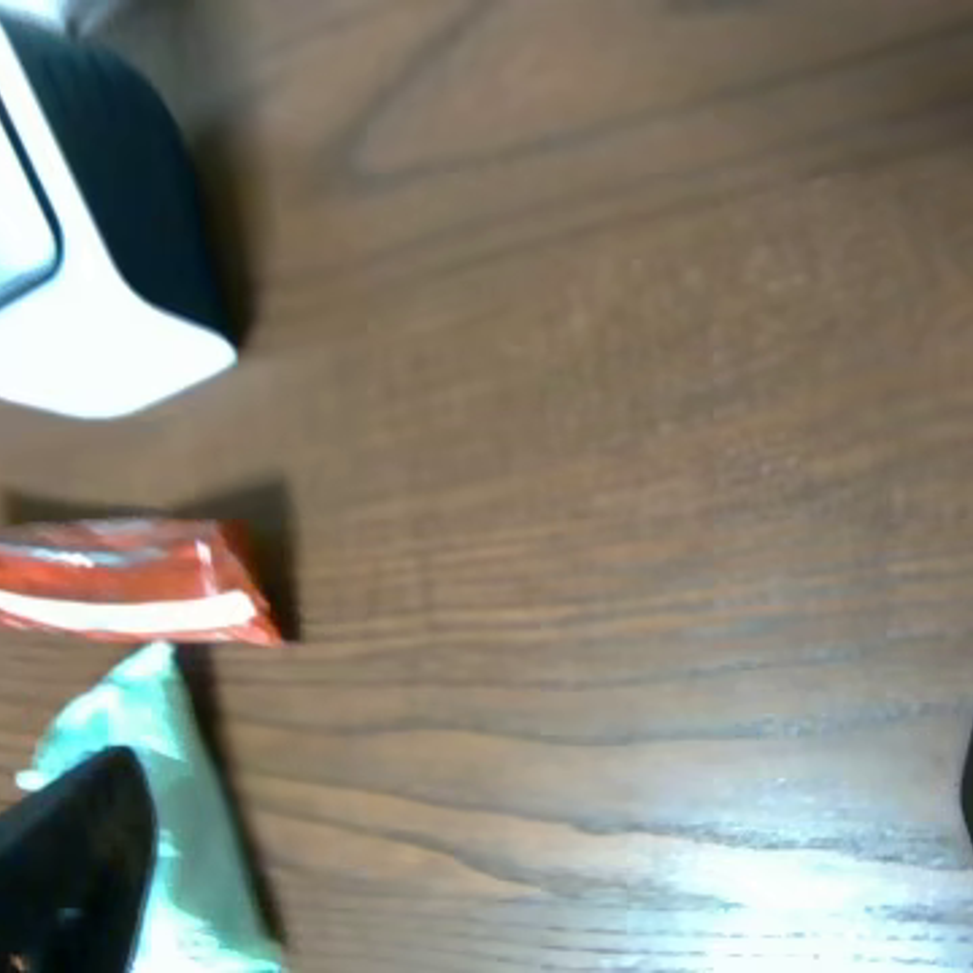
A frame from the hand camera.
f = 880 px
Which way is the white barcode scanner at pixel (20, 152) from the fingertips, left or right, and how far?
Left 15.4 cm.
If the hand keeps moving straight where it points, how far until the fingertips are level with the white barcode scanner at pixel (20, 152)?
20.3 cm.
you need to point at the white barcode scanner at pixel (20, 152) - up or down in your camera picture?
Up.
